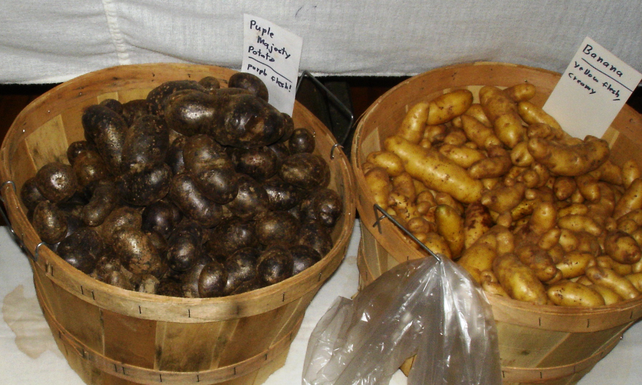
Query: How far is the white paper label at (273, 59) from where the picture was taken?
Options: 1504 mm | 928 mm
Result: 928 mm
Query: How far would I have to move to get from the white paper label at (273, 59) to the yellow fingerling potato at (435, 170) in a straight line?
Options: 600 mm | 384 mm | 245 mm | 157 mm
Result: 245 mm
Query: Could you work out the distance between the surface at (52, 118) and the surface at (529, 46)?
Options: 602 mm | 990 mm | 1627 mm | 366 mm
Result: 602 mm
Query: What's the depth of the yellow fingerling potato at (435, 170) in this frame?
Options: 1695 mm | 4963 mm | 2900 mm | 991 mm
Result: 991 mm
